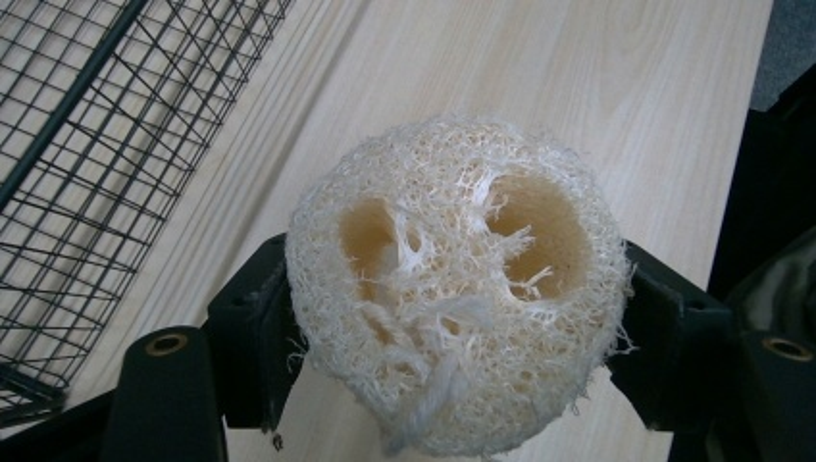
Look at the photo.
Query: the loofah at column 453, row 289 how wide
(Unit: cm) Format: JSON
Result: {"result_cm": 5.0}
